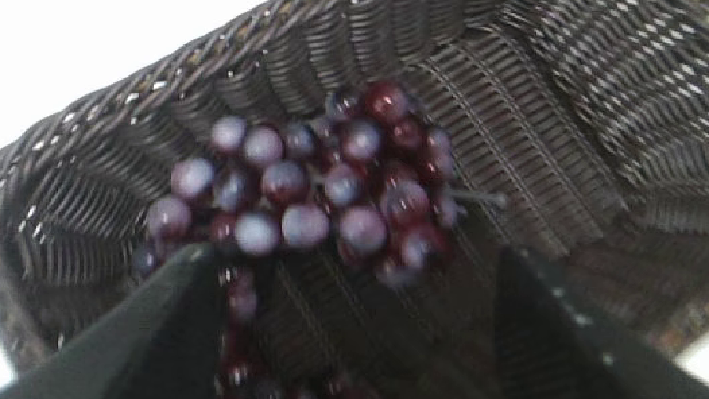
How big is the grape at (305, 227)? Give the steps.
Actual size ≈ 1.8 cm
Opposite edges: (305, 204), (305, 250)
Apparent size = 250 - 204 = 46 px
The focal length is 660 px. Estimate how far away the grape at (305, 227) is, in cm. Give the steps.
Depth = focal length · actual size / apparent size = 660 · 1.8 / 46 = 25.8 cm
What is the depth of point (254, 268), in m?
0.31
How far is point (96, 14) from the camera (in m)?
0.35
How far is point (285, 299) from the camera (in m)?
0.33
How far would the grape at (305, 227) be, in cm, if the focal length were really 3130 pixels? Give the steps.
Depth = focal length · actual size / apparent size = 3130 · 1.8 / 46 = 122.5 cm
